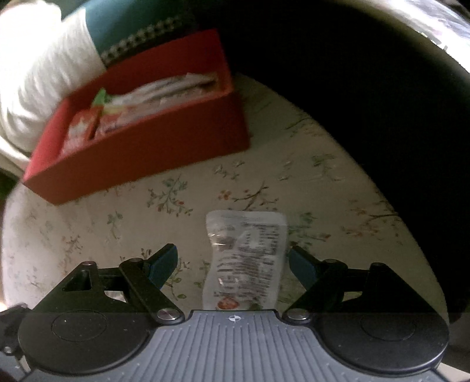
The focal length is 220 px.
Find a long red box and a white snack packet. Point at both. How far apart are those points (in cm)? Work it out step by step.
Long red box: at (208, 127), depth ≈ 18.6 cm
White snack packet: at (248, 241), depth ≈ 19.1 cm
Gap in the image plane ≈ 10.7 cm
Depth gap = 19.1 − 18.6 = 0.5 cm
Total distance = √(gap in the image plane² + depth gap²) = √(10.7² + 0.5²) = 10.7 cm
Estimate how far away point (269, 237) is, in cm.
18.7
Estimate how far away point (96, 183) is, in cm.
22.5
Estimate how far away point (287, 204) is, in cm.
19.5
